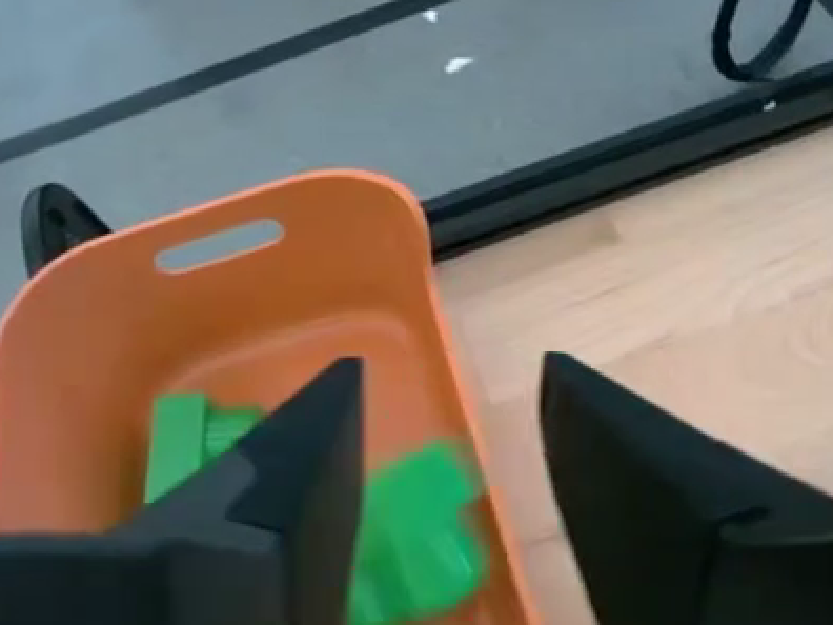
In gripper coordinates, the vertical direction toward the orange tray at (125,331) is down.
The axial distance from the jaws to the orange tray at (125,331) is 13 cm.
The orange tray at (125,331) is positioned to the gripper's left.
